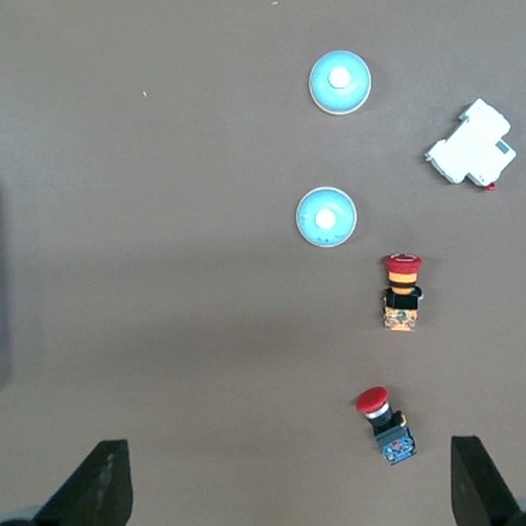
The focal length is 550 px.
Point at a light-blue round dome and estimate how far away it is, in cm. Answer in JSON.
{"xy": [340, 76], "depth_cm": 53.9}
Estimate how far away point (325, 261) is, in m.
0.59
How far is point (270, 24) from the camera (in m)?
0.57
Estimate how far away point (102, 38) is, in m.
0.57
